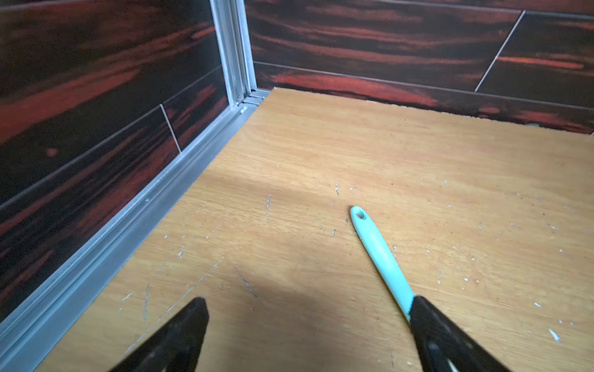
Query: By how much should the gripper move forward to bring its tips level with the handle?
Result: Around 10.0 cm.
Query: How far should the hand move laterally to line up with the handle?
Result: 6.4 cm right.
